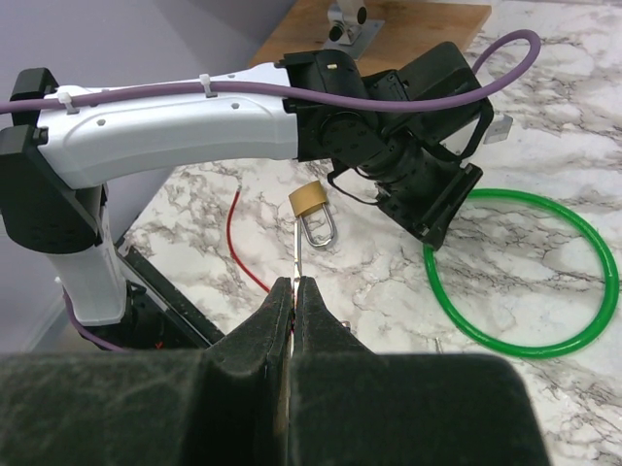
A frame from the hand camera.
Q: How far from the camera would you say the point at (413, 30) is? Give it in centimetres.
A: Roughly 66.7 cm.
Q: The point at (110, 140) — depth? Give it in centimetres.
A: The depth is 26.5 cm.
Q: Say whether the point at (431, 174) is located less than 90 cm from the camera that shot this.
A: Yep
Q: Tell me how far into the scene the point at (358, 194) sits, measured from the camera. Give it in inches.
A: The camera is 23.0 in from the point at (358, 194).
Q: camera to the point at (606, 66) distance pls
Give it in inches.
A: Estimated at 19.9 in.
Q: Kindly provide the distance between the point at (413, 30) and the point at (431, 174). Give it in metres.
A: I'd say 0.417 m.
